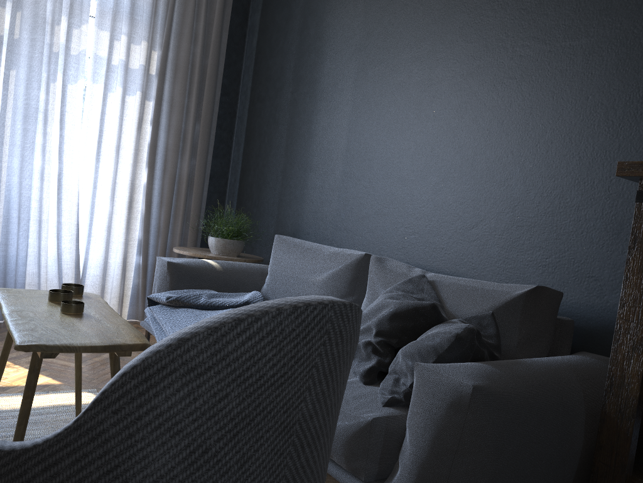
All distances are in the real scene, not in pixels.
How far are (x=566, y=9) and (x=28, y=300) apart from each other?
7.15ft

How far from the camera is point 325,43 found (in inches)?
139

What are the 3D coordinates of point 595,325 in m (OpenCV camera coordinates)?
(0.96, 0.26, 1.95)

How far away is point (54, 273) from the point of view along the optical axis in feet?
12.3

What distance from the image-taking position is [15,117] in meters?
3.50

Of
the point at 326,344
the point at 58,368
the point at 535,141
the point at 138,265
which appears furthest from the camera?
the point at 138,265

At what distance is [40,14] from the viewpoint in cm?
348

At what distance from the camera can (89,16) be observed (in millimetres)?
3698

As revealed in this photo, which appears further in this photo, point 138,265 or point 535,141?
point 138,265

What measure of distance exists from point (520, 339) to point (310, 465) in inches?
48.6

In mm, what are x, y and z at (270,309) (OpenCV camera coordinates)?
(-61, 71, 675)

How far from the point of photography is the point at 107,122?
378cm

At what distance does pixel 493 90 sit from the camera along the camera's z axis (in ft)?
7.87

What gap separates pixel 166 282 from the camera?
300 centimetres

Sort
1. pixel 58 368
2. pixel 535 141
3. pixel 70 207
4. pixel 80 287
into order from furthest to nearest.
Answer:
pixel 70 207 → pixel 58 368 → pixel 535 141 → pixel 80 287

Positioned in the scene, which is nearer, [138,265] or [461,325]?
[461,325]

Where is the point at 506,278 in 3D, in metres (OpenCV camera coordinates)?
(0.75, 0.12, 2.27)

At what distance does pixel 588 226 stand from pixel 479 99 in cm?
78

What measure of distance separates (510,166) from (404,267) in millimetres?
600

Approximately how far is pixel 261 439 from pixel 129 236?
3.51 meters

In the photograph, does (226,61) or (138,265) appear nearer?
(138,265)

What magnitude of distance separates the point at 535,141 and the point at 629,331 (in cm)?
100

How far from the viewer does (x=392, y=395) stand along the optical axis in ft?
5.31
